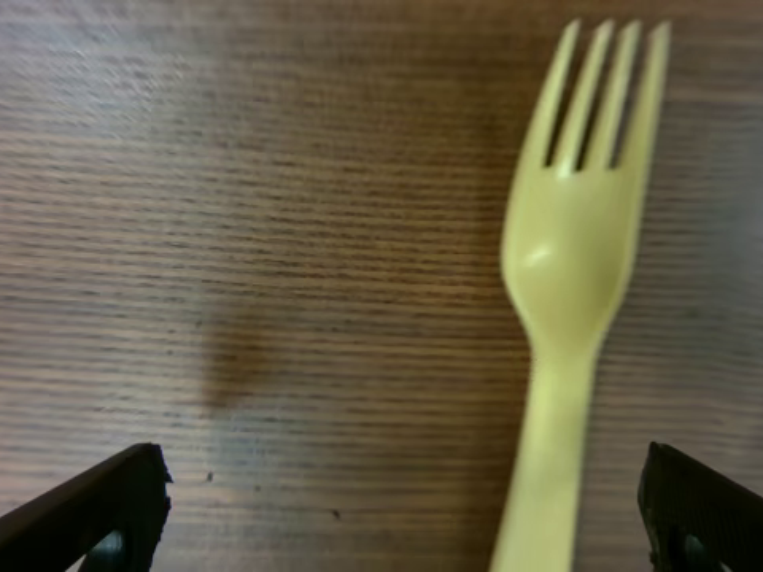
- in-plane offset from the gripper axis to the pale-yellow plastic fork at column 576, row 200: Right 3.4 centimeters; up 4.3 centimeters.
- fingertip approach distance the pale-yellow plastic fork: 2.6 centimeters.
